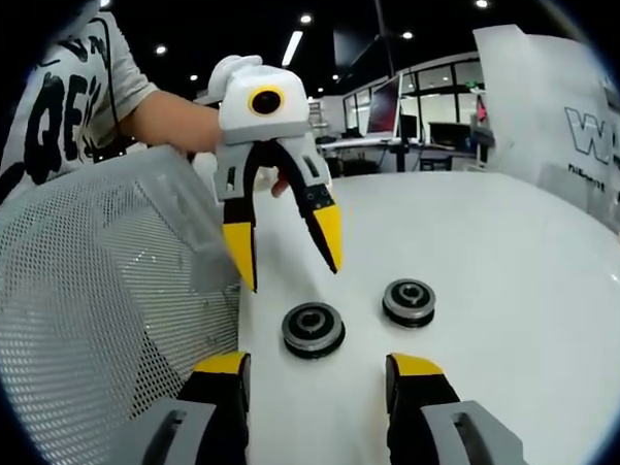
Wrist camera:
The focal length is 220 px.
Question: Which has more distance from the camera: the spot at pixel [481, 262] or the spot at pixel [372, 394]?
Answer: The spot at pixel [481, 262].

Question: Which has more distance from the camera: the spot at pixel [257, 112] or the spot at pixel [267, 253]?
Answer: The spot at pixel [267, 253].

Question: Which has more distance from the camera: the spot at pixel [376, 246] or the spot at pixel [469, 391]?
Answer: The spot at pixel [376, 246].

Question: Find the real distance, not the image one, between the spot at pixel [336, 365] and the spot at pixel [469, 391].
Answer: 90 millimeters.

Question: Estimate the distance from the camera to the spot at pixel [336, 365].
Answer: 119 millimeters.

